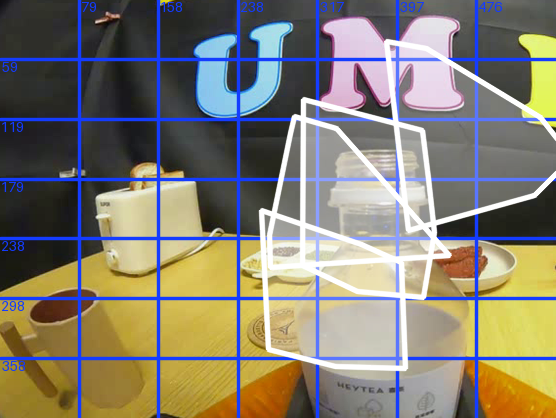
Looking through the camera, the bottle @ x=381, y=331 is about 8cm away.
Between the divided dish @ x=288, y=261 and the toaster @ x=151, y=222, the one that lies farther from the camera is the toaster.
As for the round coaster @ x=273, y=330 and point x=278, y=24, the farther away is point x=278, y=24.
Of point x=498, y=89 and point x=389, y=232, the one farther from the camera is point x=498, y=89.
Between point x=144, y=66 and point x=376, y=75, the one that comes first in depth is point x=376, y=75.
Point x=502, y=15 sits 50cm from the camera.
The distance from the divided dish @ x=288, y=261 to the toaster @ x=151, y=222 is 29cm.
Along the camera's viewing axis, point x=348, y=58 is 69cm out.
